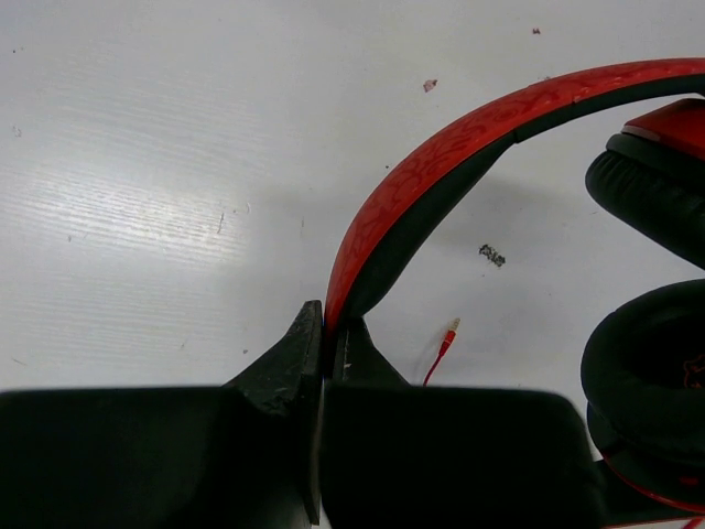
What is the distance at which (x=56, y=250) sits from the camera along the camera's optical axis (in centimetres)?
31.8

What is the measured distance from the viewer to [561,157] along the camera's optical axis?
40.2 centimetres

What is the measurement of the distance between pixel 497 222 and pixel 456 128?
0.972ft

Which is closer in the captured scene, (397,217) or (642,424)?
(397,217)

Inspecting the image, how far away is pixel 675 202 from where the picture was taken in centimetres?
11.3

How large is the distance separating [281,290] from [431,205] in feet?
0.85

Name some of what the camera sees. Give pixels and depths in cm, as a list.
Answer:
- headband (441, 165): 10.8 cm

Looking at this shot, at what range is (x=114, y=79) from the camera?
317 mm

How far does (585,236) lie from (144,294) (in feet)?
1.30

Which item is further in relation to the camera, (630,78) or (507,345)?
(507,345)

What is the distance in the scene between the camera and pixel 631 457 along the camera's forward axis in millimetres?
157

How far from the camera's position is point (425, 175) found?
109 millimetres

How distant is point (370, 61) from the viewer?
35.7cm

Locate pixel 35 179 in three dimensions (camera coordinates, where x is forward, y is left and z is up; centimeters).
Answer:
(31.1, 23.0, 6.5)

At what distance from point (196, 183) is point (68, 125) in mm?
97

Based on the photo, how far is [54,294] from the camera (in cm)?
32.0

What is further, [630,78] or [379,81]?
[379,81]

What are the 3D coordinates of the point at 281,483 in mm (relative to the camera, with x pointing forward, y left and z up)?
(61, 10, -30)
